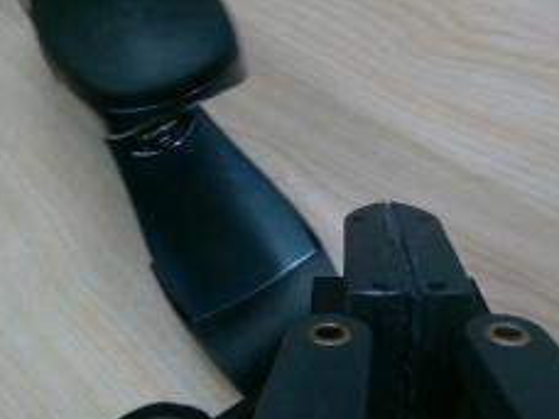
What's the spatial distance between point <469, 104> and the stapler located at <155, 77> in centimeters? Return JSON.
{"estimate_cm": 15.6}

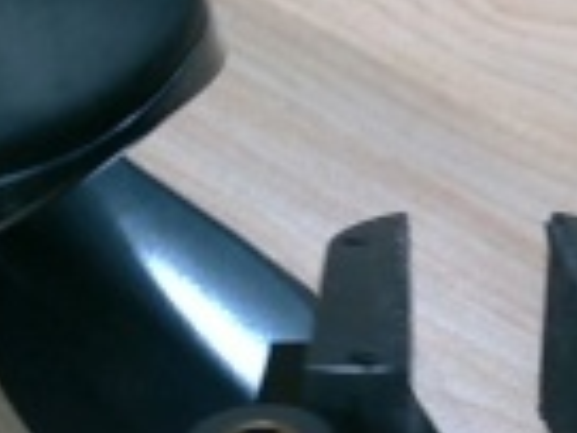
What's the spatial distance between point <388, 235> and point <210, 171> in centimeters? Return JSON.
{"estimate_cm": 10.2}

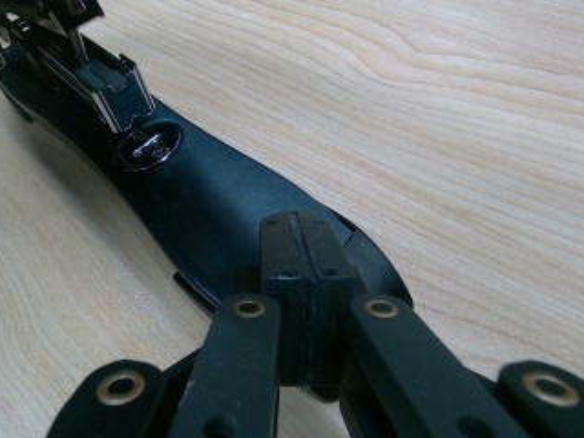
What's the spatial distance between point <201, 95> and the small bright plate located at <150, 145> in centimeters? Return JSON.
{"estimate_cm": 5.1}

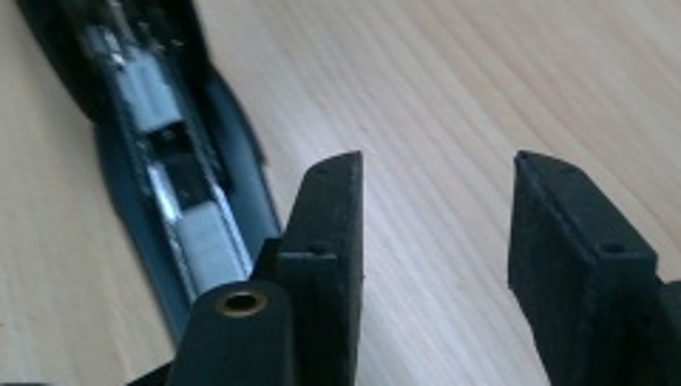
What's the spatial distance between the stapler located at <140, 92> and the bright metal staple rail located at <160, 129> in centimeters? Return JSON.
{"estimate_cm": 1.6}

